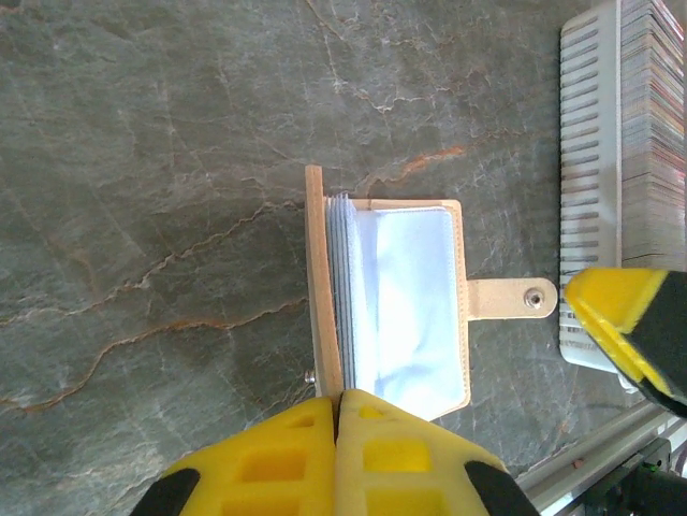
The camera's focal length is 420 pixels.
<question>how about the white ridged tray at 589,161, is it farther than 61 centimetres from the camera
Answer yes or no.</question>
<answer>no</answer>
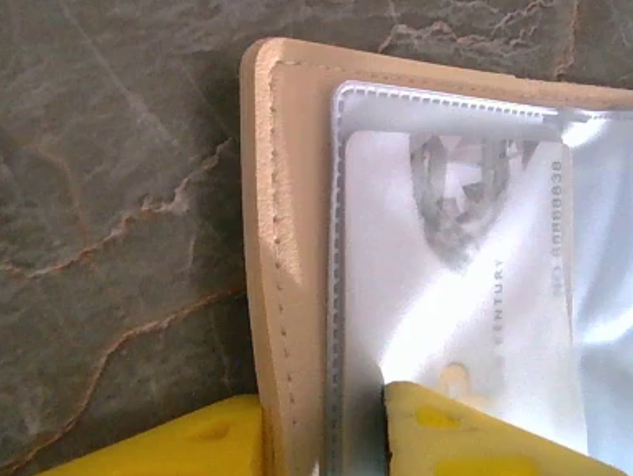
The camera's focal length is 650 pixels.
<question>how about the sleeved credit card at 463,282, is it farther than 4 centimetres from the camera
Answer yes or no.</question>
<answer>yes</answer>
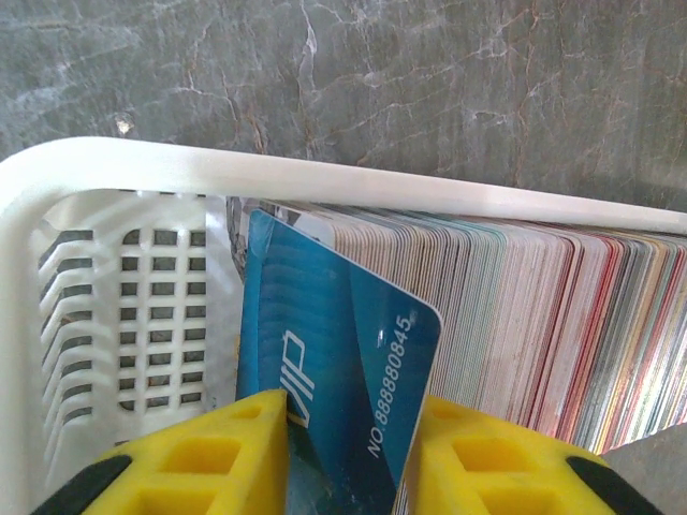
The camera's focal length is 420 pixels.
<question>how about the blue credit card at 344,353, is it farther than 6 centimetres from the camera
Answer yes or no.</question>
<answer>yes</answer>
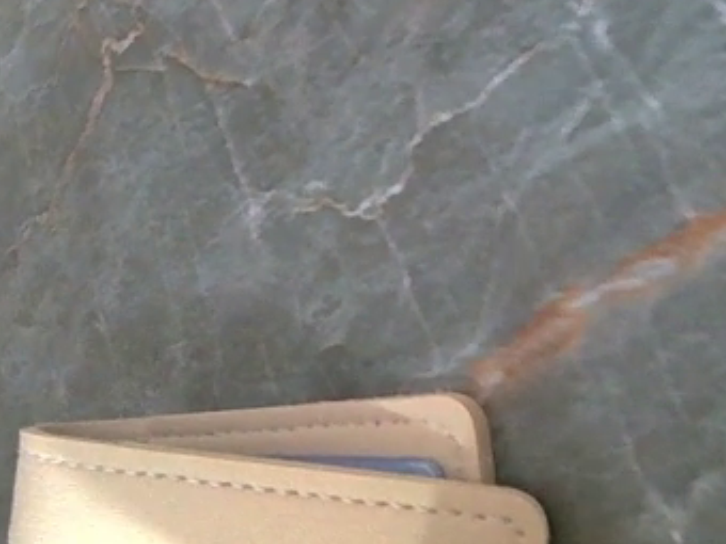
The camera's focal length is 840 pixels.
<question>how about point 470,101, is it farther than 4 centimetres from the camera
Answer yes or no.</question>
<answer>yes</answer>
